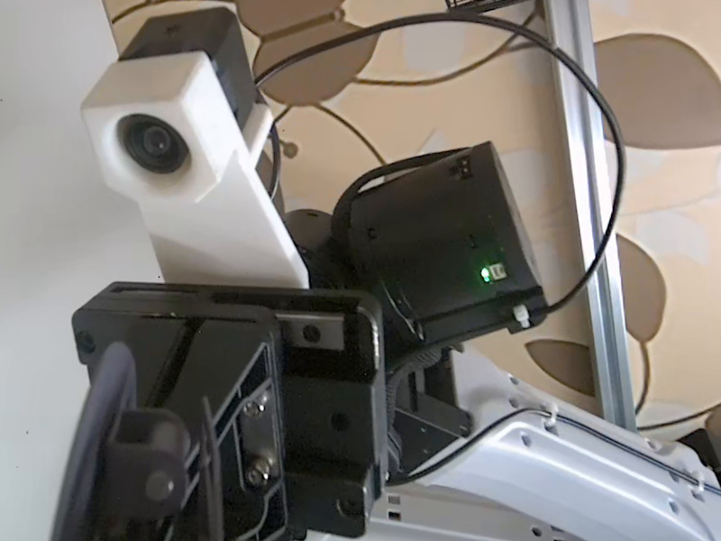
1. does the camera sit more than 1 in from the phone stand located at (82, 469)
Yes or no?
yes
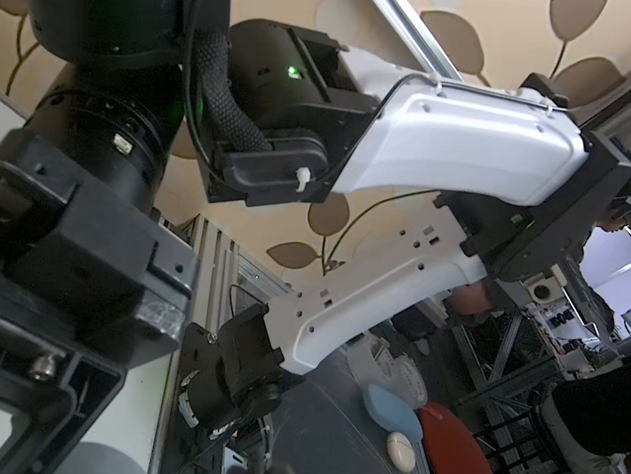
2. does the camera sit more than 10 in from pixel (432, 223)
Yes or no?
yes
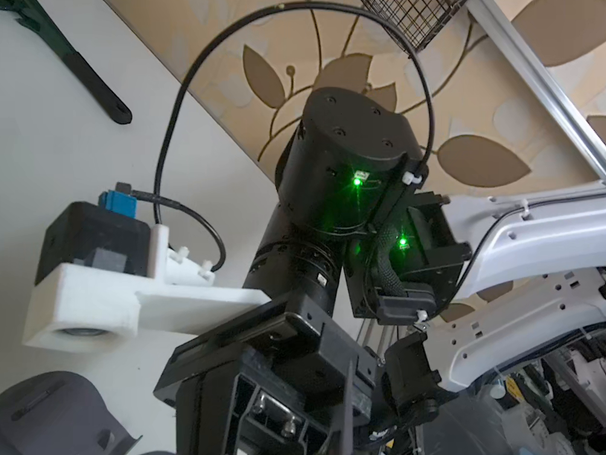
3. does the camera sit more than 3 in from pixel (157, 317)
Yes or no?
yes
